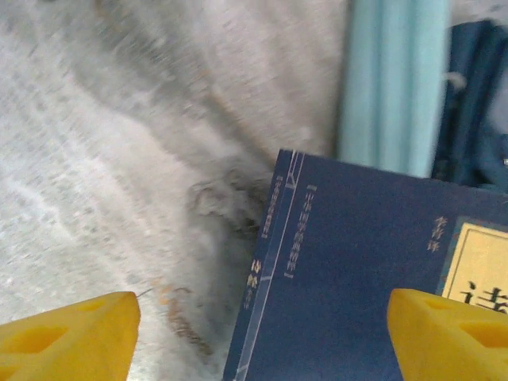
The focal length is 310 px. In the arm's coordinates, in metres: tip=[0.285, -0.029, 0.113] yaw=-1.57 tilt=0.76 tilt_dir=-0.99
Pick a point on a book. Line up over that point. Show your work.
Book: pixel (350, 233)
Going straight down, the gripper lands at: (145, 244)
Gap right in the image: about 0.068 m
Gap up in the image: about 0.012 m
Image right, in the arm's axes = (cos(yaw), sin(yaw)) = (cos(-1.57), sin(-1.57)) = (0.001, -1.000)
Image up, in the arm's axes = (-sin(yaw), cos(yaw)) = (1.000, 0.001)
Move = gap right * image right + gap up * image up = 0.068 * (0.001, -1.000) + 0.012 * (1.000, 0.001) = (0.012, -0.068) m
Target = tip + move = (0.285, -0.029) + (0.012, -0.068) = (0.297, -0.097) m
Length of the move = sqrt(0.012^2 + (-0.068)^2) = 0.069 m
Lined up already (within 0.02 m)? 0.069 >= 0.02, so no
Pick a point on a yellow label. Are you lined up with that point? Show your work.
Yellow label: pixel (477, 281)
Going straight down, the gripper lands at: (145, 244)
Gap right in the image: about 0.096 m
Gap up in the image: about -0.005 m
Image right, in the arm's axes = (cos(yaw), sin(yaw)) = (cos(-1.57), sin(-1.57)) = (0.001, -1.000)
Image up, in the arm's axes = (-sin(yaw), cos(yaw)) = (1.000, 0.001)
Move = gap right * image right + gap up * image up = 0.096 * (0.001, -1.000) + (-0.005) * (1.000, 0.001) = (-0.005, -0.096) m
Target = tip + move = (0.285, -0.029) + (-0.005, -0.096) = (0.280, -0.125) m
Length of the move = sqrt((-0.005)^2 + (-0.096)^2) = 0.096 m
Lined up (within 0.02 m)? 0.096 >= 0.02, so no
